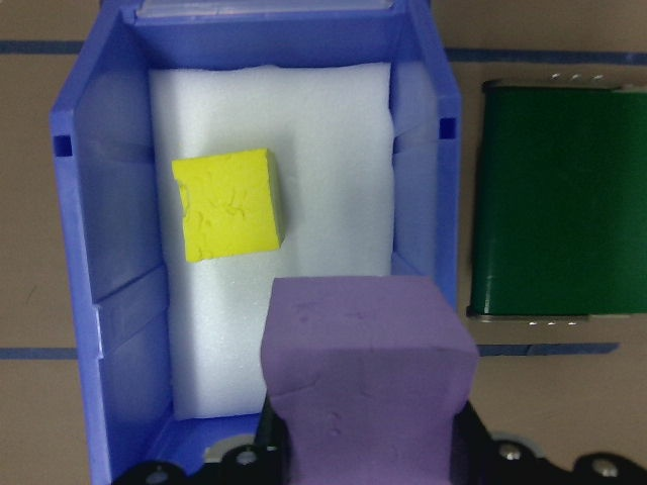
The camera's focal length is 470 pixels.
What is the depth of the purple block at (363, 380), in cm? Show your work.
Actual size ≈ 5.7 cm
Opposite edges: (265, 380), (472, 380)
Size in pixels = 472 - 265 = 207 px
Distance = focal length · actual size / size in pixels = 470 · 5.7 / 207 = 12.9 cm
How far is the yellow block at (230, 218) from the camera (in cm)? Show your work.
Actual size ≈ 6.2 cm
Opposite edges: (221, 155), (236, 255)
Size in pixels = √((236 - 221)² + (255 - 155)²) = 101 px
Distance = focal length · actual size / size in pixels = 470 · 6.2 / 101 = 28.9 cm
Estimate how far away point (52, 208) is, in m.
0.372
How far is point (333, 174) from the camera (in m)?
0.342
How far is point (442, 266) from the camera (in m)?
0.256
